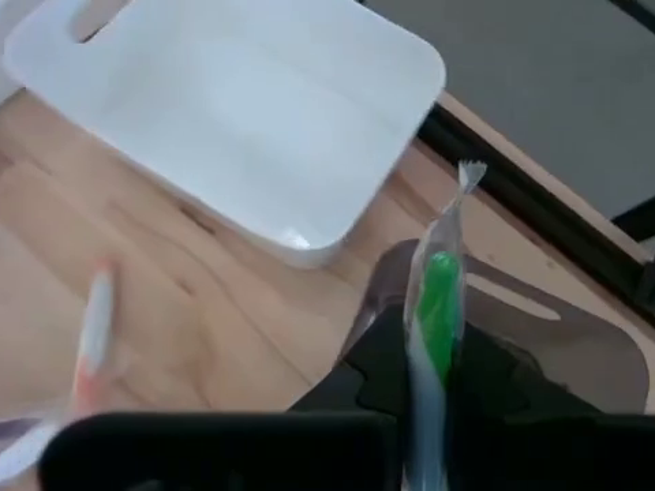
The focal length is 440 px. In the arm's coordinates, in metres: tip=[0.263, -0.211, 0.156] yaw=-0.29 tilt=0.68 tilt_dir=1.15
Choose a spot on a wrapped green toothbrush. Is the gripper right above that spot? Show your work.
Wrapped green toothbrush: pixel (435, 313)
Where the gripper would land: (364, 365)
Offset right in the image ≈ -0.001 m
Offset up in the image ≈ 0.000 m
Image right, in the arm's axes = (cos(yaw), sin(yaw)) = (cos(-0.29), sin(-0.29)) = (0.958, -0.286)
Image up, in the arm's axes = (-sin(yaw), cos(yaw)) = (0.286, 0.958)
Move = offset right × image right + offset up × image up = -0.001 × (0.958, -0.286) + 0.000 × (0.286, 0.958) = (-0.001, 0.000) m
New position = tip + move = (0.263, -0.211) + (-0.001, 0.000) = (0.262, -0.211) m
Length of the move = √((-0.001)² + 0.000²) = 0.001 m
Lined up (within 0.02 m)? 0.001 < 0.02, so yes
